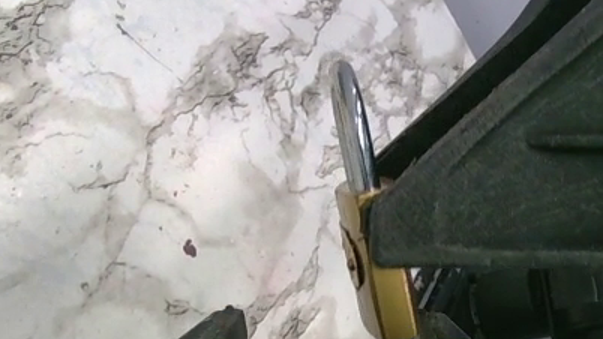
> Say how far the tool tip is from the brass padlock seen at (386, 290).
~4.0 centimetres
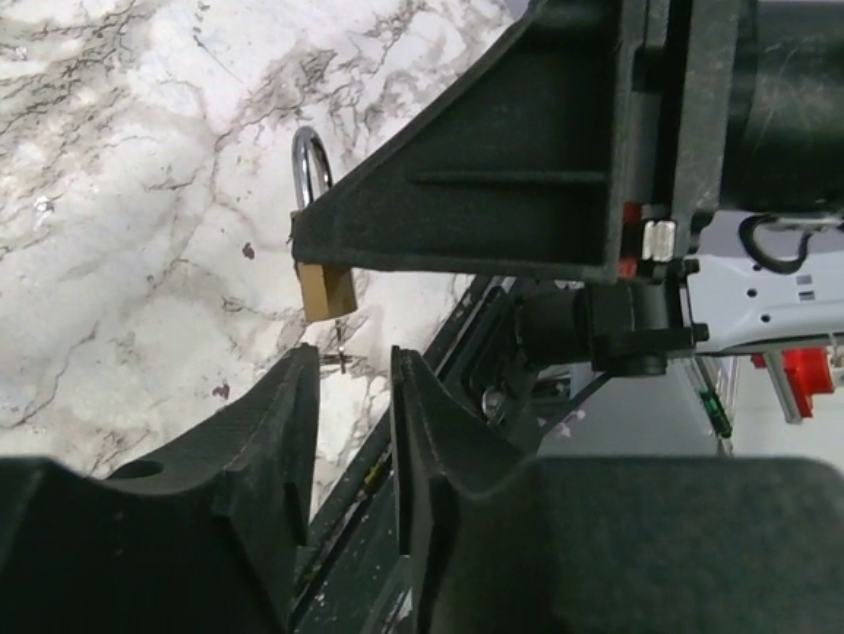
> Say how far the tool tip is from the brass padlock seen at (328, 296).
~2.1 centimetres
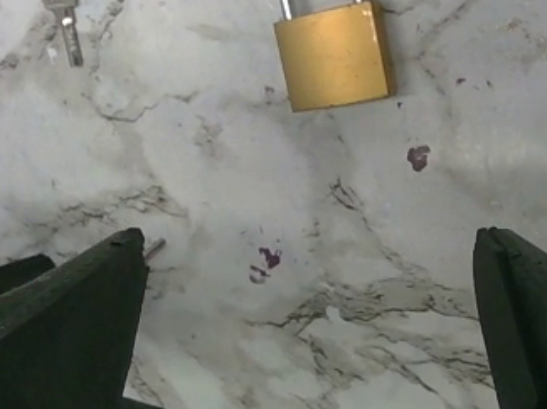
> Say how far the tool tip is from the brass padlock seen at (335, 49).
~8.2 centimetres
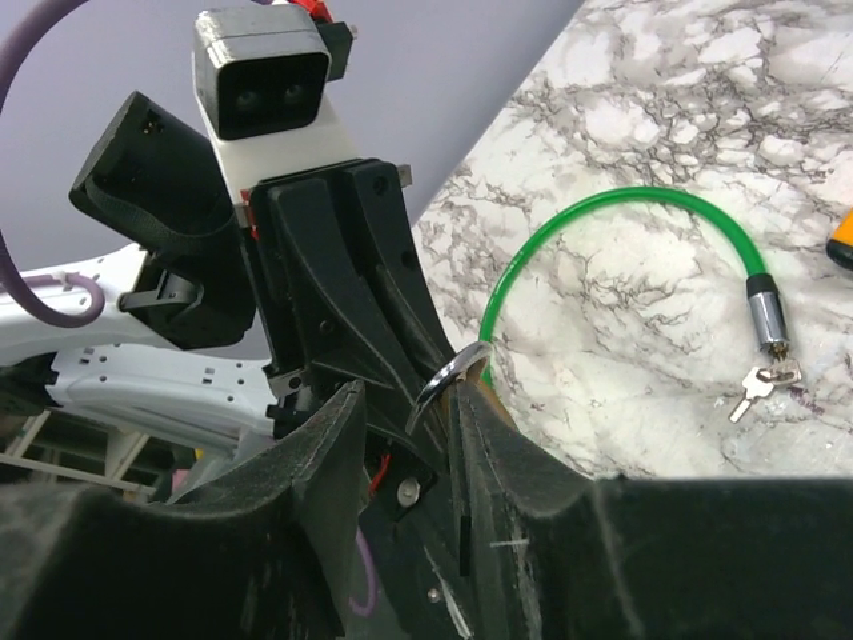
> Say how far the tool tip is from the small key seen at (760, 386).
~30.9 centimetres
